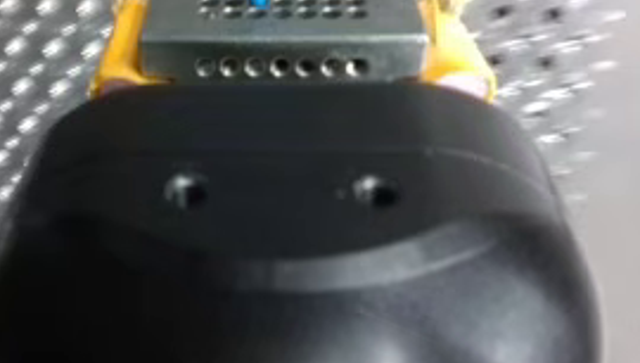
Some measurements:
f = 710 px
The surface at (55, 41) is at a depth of 32.7 centimeters.
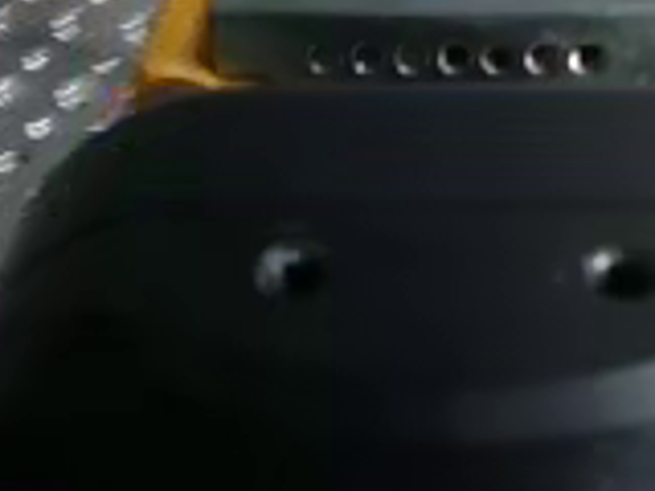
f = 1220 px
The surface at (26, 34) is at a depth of 36.2 centimeters.
